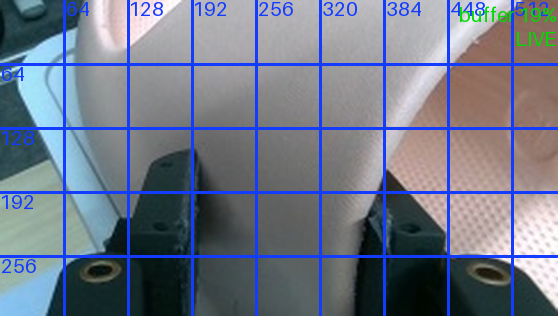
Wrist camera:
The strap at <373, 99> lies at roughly 3.1in from the camera.
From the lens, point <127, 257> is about 2.7in away.
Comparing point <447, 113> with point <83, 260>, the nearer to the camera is point <83, 260>.
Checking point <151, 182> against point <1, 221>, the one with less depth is point <151, 182>.
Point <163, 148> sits 4.2in from the camera.
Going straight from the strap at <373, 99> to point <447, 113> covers 2.8in.
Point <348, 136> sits 3.1in from the camera.
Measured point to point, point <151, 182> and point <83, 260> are 0.9in apart.
